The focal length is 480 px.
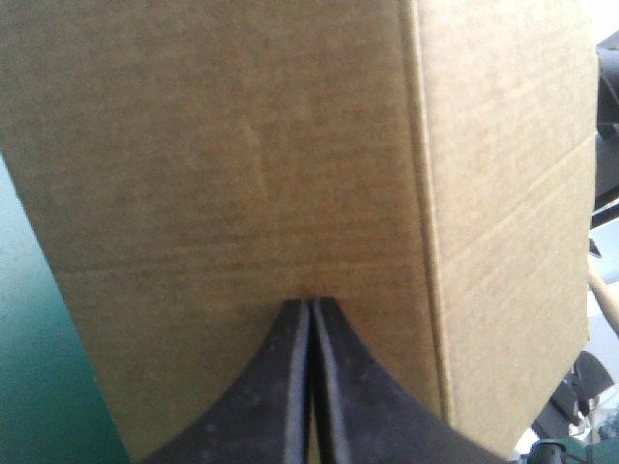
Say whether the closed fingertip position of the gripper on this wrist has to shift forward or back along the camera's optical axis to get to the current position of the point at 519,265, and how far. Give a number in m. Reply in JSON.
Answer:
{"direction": "forward", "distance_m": 0.030}

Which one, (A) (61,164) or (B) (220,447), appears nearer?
(B) (220,447)

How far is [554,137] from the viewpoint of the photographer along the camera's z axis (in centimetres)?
15.8

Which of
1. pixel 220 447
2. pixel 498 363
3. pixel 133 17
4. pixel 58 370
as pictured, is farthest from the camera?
pixel 58 370

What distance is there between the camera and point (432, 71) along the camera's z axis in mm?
101

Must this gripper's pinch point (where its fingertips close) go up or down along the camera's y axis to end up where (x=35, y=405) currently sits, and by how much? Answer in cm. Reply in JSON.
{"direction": "down", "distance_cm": 10.4}

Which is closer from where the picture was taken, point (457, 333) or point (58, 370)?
point (457, 333)

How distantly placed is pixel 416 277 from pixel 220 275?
0.049 metres

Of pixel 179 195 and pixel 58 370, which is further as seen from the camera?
pixel 58 370

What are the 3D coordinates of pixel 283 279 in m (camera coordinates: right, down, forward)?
(-0.006, 0.018, 0.120)

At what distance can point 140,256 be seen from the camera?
0.126 meters

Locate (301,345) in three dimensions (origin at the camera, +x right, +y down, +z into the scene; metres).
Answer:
(-0.001, 0.026, 0.092)

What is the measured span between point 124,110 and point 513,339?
0.133 meters

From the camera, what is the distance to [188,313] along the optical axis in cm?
13.0

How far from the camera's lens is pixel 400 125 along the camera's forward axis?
3.98 inches

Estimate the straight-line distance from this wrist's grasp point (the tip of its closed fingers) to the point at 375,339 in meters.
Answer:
0.016

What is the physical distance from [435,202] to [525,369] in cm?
9.3

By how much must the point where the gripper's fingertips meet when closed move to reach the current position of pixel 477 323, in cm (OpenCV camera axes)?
(4.6, 0.0, 1.3)

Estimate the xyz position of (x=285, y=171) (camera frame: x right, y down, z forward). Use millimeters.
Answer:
(-5, -8, 110)

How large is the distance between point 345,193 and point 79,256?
7.6 centimetres

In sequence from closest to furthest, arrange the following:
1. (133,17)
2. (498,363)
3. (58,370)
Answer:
(133,17)
(498,363)
(58,370)

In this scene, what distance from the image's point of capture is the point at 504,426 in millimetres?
157

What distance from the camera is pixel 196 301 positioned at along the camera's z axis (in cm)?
12.8

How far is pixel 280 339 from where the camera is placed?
94 millimetres

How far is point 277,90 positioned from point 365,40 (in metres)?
0.021

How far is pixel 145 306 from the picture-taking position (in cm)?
13.2

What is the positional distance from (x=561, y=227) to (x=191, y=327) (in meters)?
0.134
